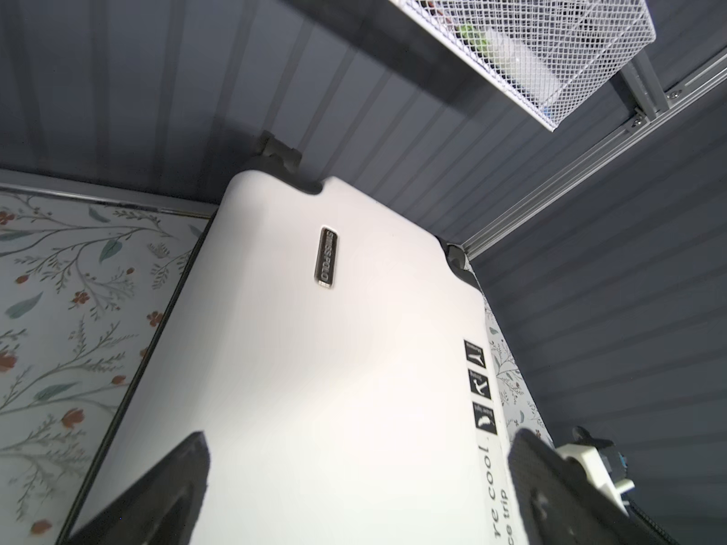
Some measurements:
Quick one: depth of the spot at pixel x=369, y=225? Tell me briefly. 0.322 meters, roughly.
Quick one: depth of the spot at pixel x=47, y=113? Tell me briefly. 0.318 meters, roughly.
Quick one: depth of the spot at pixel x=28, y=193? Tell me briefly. 0.339 meters, roughly.
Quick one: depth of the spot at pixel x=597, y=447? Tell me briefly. 0.291 meters, roughly.
